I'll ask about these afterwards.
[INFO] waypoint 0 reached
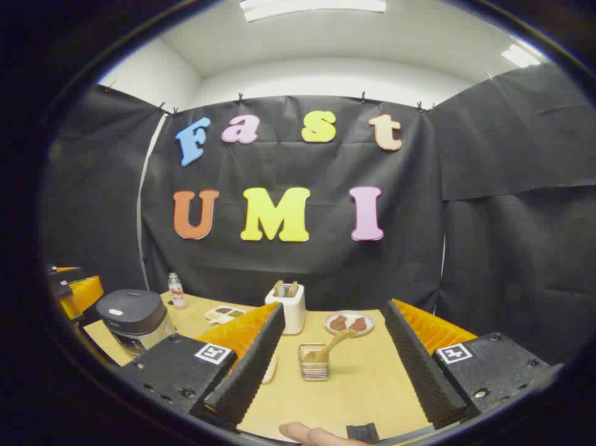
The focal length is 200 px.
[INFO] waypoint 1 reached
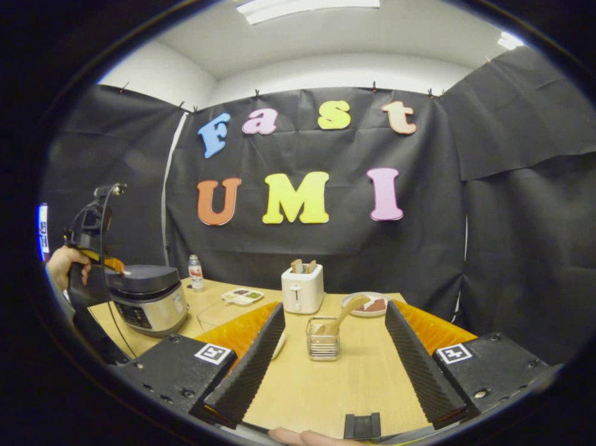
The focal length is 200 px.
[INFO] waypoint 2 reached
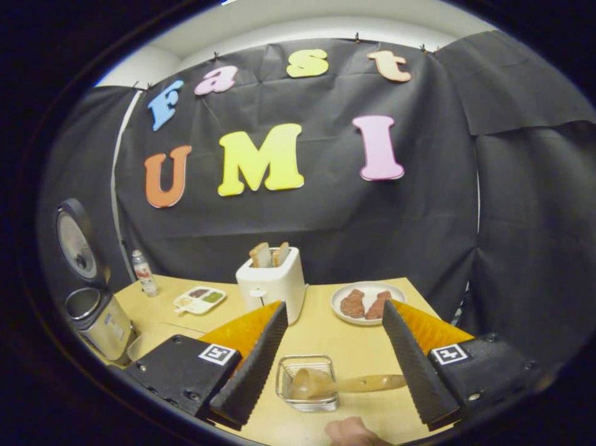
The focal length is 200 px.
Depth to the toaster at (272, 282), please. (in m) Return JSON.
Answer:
{"estimate_m": 0.407}
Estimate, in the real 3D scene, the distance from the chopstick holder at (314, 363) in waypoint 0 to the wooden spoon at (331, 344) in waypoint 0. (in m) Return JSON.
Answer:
{"estimate_m": 0.077}
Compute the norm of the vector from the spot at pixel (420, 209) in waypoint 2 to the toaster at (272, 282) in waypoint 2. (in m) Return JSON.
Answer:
{"estimate_m": 0.600}
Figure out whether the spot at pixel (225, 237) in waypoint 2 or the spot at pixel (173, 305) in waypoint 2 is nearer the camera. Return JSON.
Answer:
{"estimate": "spot at pixel (173, 305) in waypoint 2"}
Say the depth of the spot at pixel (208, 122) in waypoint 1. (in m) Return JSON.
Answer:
{"estimate_m": 1.228}
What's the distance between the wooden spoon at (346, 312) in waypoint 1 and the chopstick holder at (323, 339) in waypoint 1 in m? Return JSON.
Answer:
{"estimate_m": 0.096}
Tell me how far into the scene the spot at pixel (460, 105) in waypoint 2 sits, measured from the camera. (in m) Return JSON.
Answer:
{"estimate_m": 0.525}
